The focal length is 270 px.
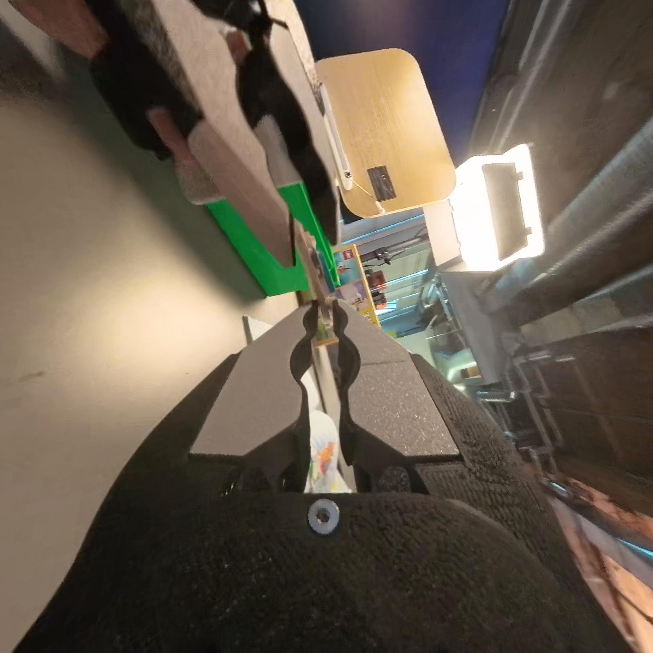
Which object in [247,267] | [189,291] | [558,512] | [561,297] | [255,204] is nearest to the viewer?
[255,204]

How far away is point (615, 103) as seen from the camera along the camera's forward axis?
7.088 feet

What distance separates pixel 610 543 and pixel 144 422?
4.773 m

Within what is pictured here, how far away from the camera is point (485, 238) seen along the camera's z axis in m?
0.551

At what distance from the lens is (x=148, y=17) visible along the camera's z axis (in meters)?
0.087

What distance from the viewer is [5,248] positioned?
0.110 metres

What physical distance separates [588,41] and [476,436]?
3725 millimetres

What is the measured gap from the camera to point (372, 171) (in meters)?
0.533

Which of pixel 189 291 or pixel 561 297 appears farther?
pixel 561 297

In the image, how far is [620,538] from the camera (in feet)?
9.068

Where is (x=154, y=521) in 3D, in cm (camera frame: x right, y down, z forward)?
(-3.3, 3.8, 5.3)

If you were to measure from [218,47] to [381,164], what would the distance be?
1.647 feet

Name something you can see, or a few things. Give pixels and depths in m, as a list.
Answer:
- green bin (254, 254): 0.334 m
- yellow-edged box (356, 282): 0.577 m
- flat tan brick plate (315, 279): 0.133 m

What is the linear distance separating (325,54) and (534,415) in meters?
5.029

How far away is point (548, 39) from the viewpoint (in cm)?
210.0

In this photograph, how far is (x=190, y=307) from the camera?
213 mm

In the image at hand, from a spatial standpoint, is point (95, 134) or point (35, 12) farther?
point (95, 134)

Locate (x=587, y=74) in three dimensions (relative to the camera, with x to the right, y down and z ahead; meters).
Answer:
(2.162, -2.088, 2.272)
